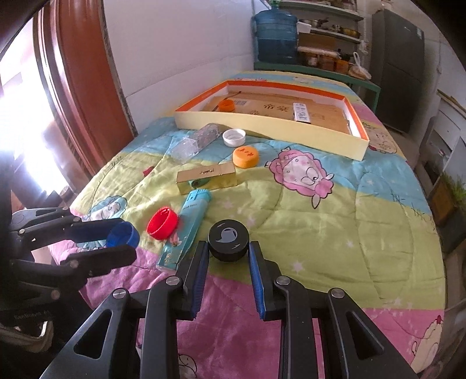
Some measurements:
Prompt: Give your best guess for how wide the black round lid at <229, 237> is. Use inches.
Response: about 1.1 in

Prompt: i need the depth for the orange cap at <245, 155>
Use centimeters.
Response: about 19.6 cm

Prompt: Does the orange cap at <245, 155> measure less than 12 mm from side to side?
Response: nope

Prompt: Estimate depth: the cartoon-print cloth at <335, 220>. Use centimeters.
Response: about 14.2 cm

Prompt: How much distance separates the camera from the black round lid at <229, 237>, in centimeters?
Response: about 12.2 cm

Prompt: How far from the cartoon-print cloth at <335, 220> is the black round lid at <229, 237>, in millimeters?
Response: about 99 mm

